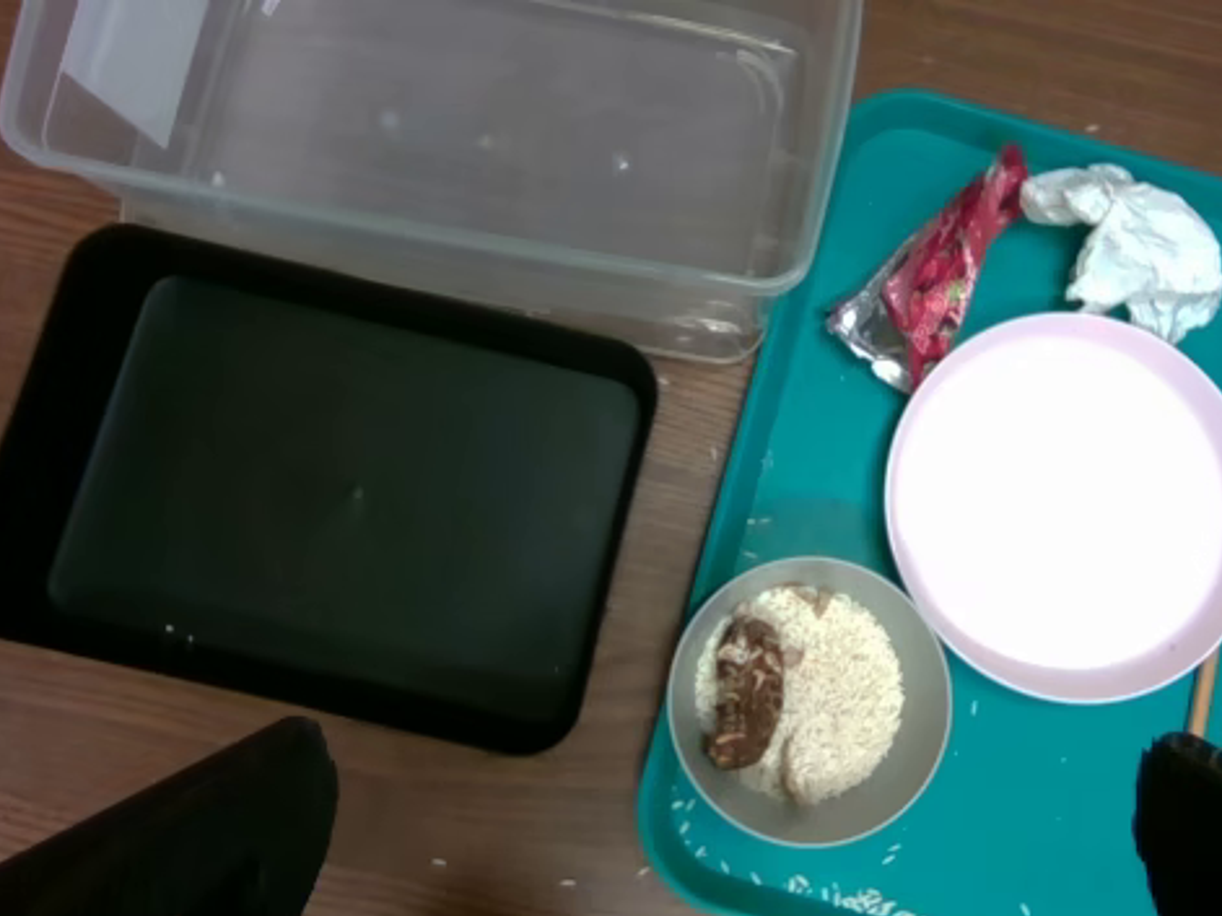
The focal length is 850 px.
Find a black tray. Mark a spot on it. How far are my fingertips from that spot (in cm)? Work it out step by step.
Where the fingertips would meet: at (731, 768), depth ≈ 9.5 cm
Black tray: at (302, 509), depth ≈ 39.4 cm
Ahead = object depth - fingertip depth = 39.4 - 9.5 = 29.9 cm
Right of the fingertips ≈ -20.5 cm
Down from the fingertips ≈ -1.5 cm
Straight-line distance = √(ahead² + right² + down²) = √(29.9² + (-20.5)² + (-1.5)²) = 36.3 cm
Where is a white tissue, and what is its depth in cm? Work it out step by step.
Location: (1148, 260)
Edge pixels: (1020, 198), (1219, 297)
Apparent span = √((1219 - 1020)² + (297 - 198)²) = 222 px
Real span ≈ 10.6 cm
Distance from the camera = focal length × real span / apparent span = 850 × 10.6 / 222 = 40.6 cm
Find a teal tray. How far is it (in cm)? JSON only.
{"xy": [1010, 844], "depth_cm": 39.3}
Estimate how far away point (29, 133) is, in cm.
31.2
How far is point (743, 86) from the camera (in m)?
0.437
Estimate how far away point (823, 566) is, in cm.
37.7
